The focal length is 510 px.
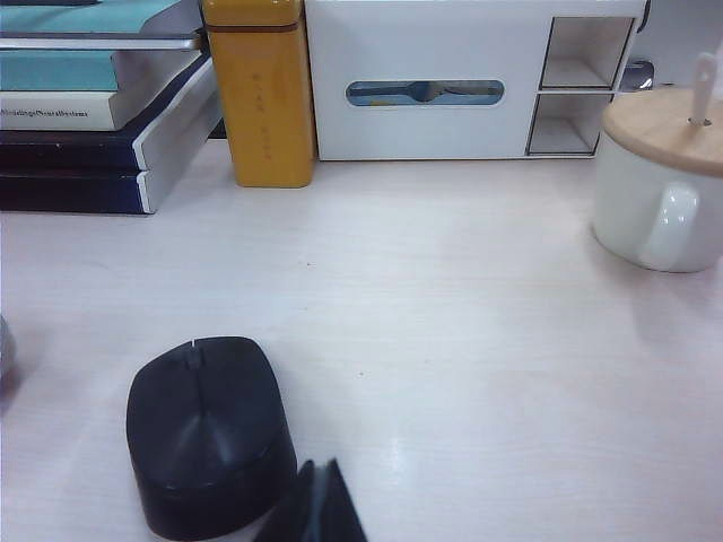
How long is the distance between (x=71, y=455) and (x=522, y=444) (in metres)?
0.197

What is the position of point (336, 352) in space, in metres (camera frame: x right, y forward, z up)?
(-0.017, 0.271, -0.044)

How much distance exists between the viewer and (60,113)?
1.201 feet

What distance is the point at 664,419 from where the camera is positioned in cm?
23.8

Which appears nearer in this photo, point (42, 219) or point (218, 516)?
point (218, 516)

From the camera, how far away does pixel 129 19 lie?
0.412m

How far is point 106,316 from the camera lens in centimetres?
29.2

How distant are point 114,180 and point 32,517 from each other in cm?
22.9

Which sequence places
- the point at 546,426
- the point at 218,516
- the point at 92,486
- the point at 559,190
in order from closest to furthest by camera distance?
the point at 218,516, the point at 92,486, the point at 546,426, the point at 559,190

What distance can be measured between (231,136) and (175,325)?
0.160 meters

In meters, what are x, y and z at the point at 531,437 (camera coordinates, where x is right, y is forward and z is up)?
(0.073, 0.231, -0.075)

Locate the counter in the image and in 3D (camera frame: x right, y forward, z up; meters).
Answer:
(452, 340), at (0.046, 0.277, -0.038)

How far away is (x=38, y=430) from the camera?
0.234m

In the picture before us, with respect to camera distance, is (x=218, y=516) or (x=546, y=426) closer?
(x=218, y=516)

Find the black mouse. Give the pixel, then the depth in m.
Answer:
(209,431), 0.198 m

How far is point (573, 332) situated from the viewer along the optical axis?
0.922 ft

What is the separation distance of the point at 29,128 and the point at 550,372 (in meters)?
0.387

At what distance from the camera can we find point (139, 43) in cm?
36.2

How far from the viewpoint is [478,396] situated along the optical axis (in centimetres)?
24.8
